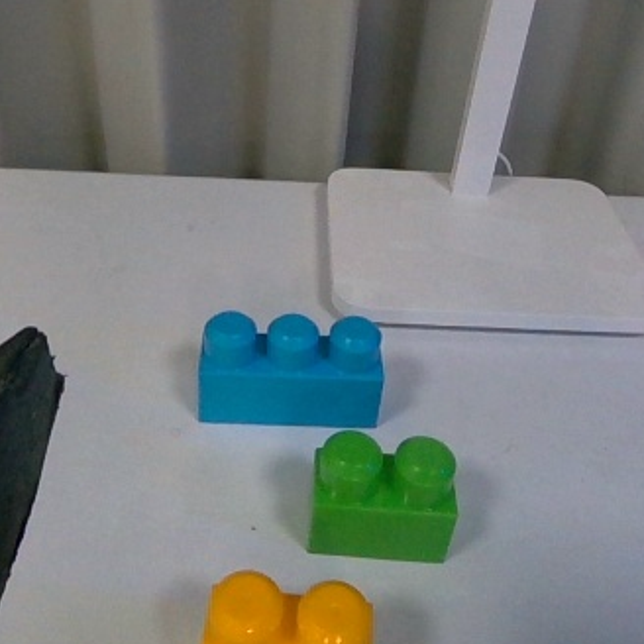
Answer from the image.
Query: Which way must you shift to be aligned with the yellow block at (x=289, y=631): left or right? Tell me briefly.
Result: It's left for the yellow block at (x=289, y=631).
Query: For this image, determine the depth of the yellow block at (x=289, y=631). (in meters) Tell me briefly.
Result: Around 0.284 m.
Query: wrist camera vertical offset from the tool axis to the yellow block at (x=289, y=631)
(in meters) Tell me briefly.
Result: Estimate: 0.208 m down.
